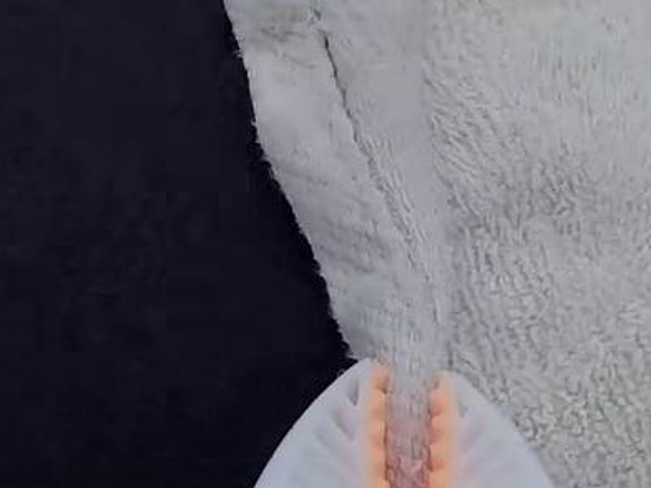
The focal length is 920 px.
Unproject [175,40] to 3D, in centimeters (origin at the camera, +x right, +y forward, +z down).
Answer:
(-2.4, 13.6, -3.1)

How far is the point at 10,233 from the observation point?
0.12 m

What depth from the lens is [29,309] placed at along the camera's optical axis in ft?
0.40

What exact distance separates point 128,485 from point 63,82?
0.200 ft

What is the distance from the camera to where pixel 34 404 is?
116 mm

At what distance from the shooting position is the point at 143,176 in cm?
12.8

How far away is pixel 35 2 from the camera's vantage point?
138 mm

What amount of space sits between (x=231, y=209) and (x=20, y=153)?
0.03 meters

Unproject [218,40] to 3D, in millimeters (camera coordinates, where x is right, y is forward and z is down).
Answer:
(-17, 136, -31)

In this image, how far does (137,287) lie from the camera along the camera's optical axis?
122 mm

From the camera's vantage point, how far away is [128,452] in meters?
0.12

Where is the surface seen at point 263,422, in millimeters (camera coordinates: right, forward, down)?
(-8, 117, 23)

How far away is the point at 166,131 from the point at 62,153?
16 mm

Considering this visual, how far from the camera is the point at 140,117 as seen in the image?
0.13 m

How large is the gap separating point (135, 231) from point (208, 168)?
0.046ft

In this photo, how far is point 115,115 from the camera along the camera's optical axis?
13.1cm

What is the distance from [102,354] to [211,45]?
0.162ft

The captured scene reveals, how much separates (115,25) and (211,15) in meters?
0.02
